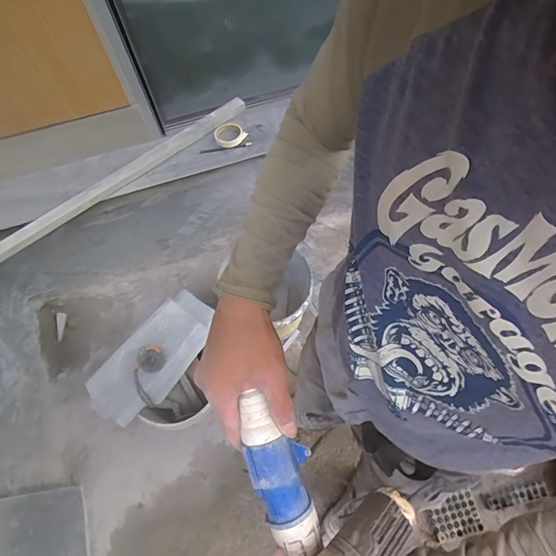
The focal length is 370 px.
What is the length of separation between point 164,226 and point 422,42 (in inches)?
50.20

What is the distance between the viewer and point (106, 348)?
5.007ft

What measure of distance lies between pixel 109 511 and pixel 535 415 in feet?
4.736

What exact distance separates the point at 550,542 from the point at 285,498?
233mm

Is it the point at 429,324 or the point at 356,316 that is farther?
the point at 356,316

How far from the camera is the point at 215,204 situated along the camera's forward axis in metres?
1.347

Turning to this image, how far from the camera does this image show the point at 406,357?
13.30 inches

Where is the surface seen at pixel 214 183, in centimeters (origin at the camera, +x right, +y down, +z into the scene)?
(-21.3, -31.6, 124.3)

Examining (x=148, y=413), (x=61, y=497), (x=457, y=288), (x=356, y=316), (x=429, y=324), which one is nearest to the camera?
(x=457, y=288)

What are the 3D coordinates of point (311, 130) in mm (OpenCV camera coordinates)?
(36, -158, 397)

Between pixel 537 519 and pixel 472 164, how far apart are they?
0.344 meters

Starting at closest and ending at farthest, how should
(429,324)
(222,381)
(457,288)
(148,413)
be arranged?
(457,288)
(429,324)
(222,381)
(148,413)

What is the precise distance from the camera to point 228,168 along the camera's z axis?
118.9cm

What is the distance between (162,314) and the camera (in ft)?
3.799

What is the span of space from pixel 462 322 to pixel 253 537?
1313mm

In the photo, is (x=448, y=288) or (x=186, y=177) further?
(x=186, y=177)

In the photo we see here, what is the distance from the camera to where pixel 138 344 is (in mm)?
1120

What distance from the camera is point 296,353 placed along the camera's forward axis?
1530mm

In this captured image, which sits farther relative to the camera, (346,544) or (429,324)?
(346,544)

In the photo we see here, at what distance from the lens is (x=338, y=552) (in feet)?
1.104

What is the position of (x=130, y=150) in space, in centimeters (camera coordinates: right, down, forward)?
(-46.8, -40.5, 117.2)

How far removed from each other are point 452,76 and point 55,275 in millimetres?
1549

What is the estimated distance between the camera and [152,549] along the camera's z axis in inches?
47.61
